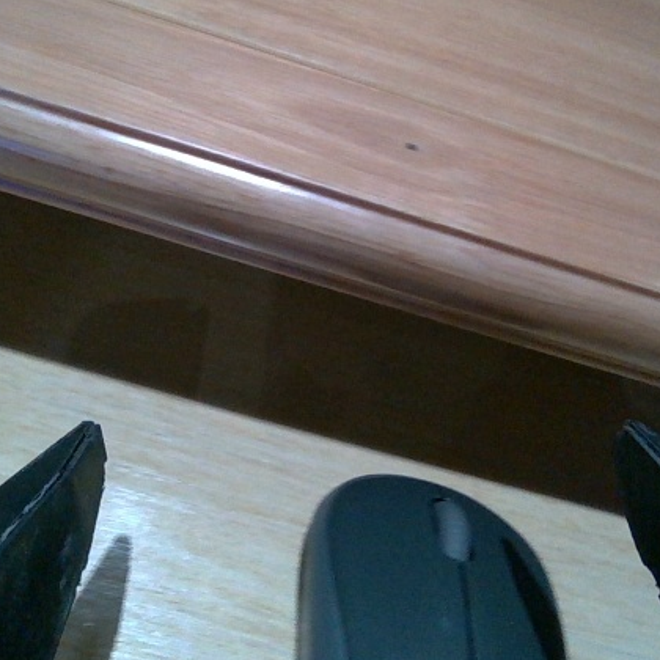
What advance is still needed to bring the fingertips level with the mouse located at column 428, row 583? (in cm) approximately 0.8 cm
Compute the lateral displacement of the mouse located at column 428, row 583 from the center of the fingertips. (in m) 0.018 m to the right
